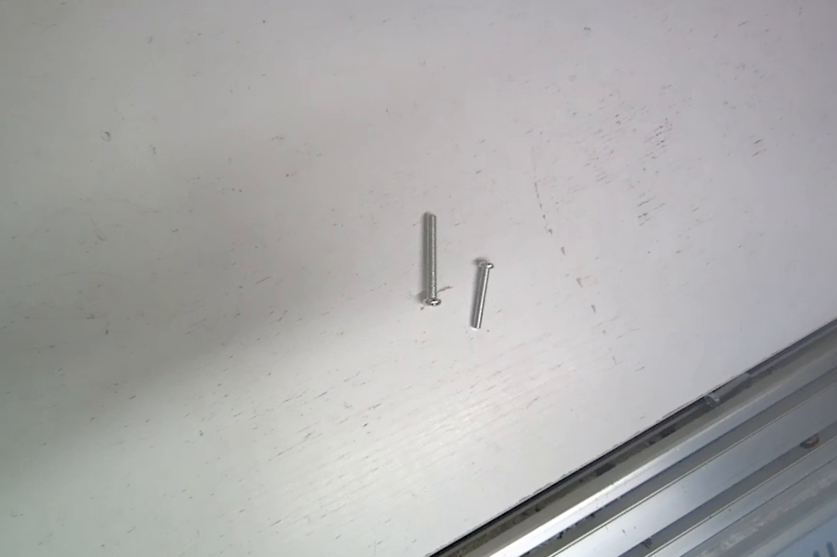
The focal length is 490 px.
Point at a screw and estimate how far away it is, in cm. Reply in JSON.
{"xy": [485, 267], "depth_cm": 25.0}
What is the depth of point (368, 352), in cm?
24.6
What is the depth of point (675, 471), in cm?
28.5
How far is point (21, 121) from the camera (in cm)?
21.4
